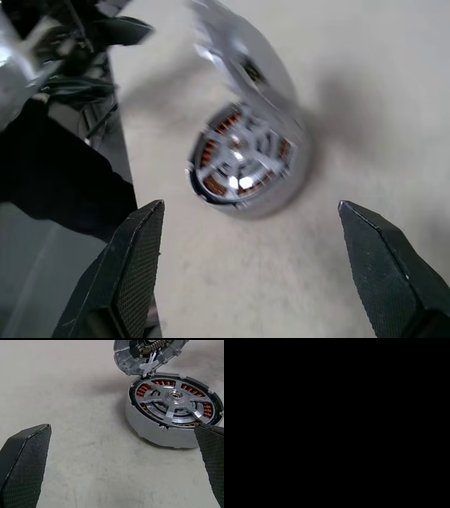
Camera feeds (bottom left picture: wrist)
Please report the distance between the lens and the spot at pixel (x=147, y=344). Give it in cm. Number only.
17.4
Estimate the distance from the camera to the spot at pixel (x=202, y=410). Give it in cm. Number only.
17.8
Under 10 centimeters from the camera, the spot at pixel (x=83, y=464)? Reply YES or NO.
NO
